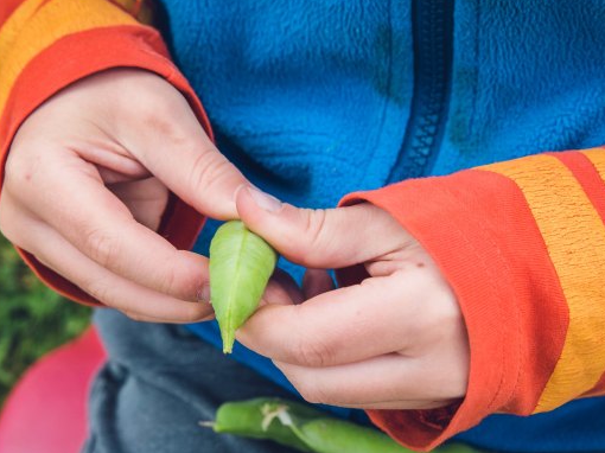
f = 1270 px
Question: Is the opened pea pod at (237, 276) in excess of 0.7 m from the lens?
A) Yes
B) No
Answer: B

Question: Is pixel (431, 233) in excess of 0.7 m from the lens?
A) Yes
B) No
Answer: B

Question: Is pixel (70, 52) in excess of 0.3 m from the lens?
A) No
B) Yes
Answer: B

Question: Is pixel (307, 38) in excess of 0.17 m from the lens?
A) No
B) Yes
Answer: B

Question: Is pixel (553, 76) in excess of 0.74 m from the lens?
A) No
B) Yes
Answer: A

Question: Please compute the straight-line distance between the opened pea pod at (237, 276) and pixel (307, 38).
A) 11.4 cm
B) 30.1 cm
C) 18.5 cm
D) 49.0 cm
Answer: A

